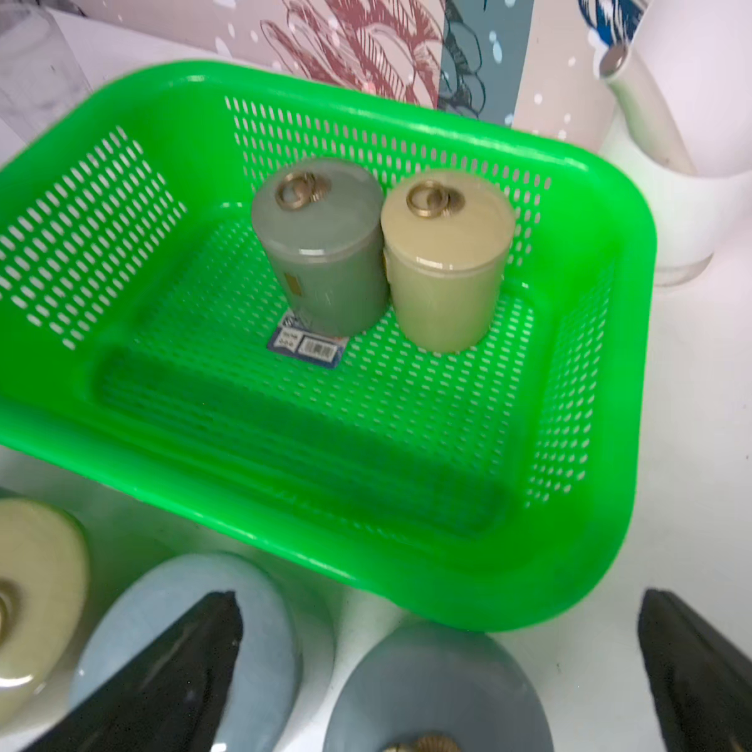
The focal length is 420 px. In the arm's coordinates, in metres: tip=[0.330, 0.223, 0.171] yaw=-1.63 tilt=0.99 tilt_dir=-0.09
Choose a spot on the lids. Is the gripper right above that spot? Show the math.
Lids: at (476, 218)
Going straight down, the gripper lands at: (427, 621)
Gap right in the image ≈ 0.026 m
Gap up in the image ≈ 0.191 m
Image right, in the arm's axes = (cos(yaw), sin(yaw)) = (cos(-1.63), sin(-1.63)) = (-0.059, -0.998)
Image up, in the arm's axes = (-sin(yaw), cos(yaw)) = (0.998, -0.059)
Move = gap right × image right + gap up × image up = 0.026 × (-0.059, -0.998) + 0.191 × (0.998, -0.059) = (0.189, -0.037) m
New position = tip + move = (0.330, 0.223) + (0.189, -0.037) = (0.519, 0.186) m
Distance to move = √(0.189² + (-0.037)²) = 0.193 m
Lined up (within 0.02 m)? 0.193 ≥ 0.02, so no
